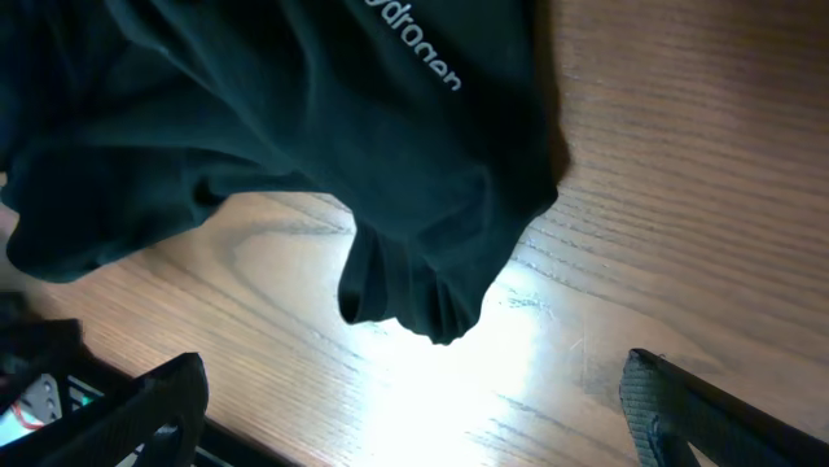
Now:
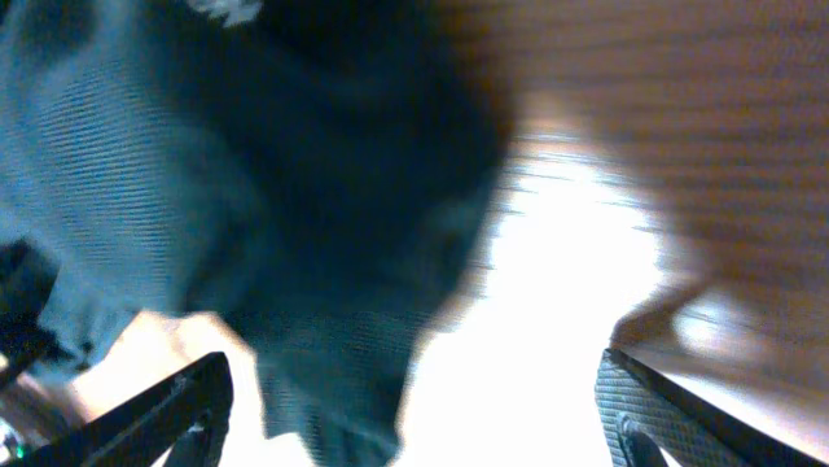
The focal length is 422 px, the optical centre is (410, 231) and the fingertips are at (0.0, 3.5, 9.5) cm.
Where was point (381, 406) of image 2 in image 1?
[475, 287]
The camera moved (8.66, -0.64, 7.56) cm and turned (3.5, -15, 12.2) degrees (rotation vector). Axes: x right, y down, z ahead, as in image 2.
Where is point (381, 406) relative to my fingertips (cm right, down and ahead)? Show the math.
In image 1: (475, 287)
Lens distortion: small
With the camera's turn undone = (475, 287) rotated by (-3.5, 15, -12.2) degrees = (611, 290)
Shift in x = 611 - 381 = 230 px
Pixels from centre = 611 - 410 = 201 px
Depth = (focal length * move right - pixels from centre * move ahead) / shift = (422 * 8.66 - 201 * 7.56) / 230 = (3654.52 - 1519.56) / 230 = 2134.96 / 230 = 9.3 cm
Right of the camera = (x - centre x) * depth / focal length = (381 - 410) * 9.3 / 422 = -0.6 cm
Down from the camera = (y - centre y) * depth / focal length = (406 - 231) * 9.3 / 422 = 3.9 cm
Offset = (right, down, depth) - fingertips = (-0.6, 3.9, 9.3) - (0.0, 3.5, 9.5) = (-0.6, 0.4, -0.2) cm
Would the fingertips close on that exact spot? yes
